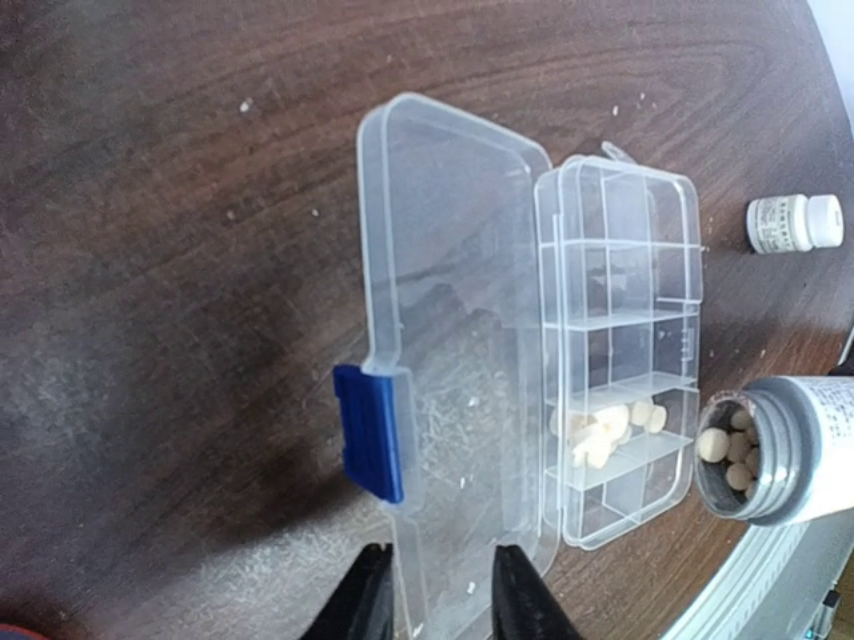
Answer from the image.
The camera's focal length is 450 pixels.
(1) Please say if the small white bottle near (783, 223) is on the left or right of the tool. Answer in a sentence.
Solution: Relative to my fingers, the small white bottle near (783, 223) is on my right.
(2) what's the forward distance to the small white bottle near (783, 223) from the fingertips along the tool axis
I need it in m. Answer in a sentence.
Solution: The gripper's remaining advance to be level with the small white bottle near (783, 223) is 0.120 metres.
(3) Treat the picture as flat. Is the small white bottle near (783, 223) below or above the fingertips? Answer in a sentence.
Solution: The small white bottle near (783, 223) appears above the fingertips in the picture.
